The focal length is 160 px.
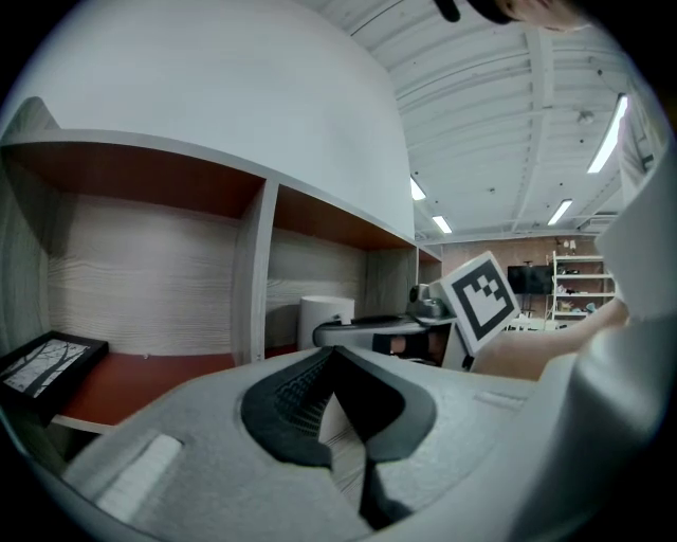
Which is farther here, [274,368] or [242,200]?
[242,200]

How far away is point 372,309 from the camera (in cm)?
39.1

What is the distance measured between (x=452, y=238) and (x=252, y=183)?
546.5cm

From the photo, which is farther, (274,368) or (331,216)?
(331,216)

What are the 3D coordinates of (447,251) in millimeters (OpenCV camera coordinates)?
(3486, -551, 4439)

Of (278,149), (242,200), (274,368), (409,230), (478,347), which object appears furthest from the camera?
(409,230)

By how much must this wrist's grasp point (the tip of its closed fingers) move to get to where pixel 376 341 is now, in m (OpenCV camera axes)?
(0.026, 0.010, 0.020)

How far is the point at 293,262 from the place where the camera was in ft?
0.912

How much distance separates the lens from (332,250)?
1.106ft

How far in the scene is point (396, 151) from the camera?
593 mm

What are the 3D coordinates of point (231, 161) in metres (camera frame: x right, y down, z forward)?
(-0.081, -0.082, 0.095)

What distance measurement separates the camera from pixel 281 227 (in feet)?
0.816

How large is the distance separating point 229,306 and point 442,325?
0.854 ft

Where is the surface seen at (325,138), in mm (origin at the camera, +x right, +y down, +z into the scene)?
(-30, -319, 325)

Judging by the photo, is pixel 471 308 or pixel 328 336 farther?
pixel 328 336

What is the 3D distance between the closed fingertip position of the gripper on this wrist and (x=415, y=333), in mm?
63

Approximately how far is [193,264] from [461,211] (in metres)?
4.352

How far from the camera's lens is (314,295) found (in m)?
0.307

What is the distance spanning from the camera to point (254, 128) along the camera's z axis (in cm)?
21.6

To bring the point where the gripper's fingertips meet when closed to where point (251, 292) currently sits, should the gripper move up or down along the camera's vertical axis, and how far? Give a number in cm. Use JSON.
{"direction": "up", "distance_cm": 3.5}

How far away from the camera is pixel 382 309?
371 mm

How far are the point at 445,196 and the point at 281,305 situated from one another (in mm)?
3578

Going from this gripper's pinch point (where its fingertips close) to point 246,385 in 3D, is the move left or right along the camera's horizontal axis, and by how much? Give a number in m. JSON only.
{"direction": "left", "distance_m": 0.048}

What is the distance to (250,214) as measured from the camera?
14.6 centimetres

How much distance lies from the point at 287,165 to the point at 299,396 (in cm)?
33.5

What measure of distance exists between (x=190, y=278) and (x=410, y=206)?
0.762m

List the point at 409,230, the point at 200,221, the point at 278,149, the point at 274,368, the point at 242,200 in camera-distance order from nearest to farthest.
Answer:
the point at 274,368 → the point at 242,200 → the point at 200,221 → the point at 278,149 → the point at 409,230
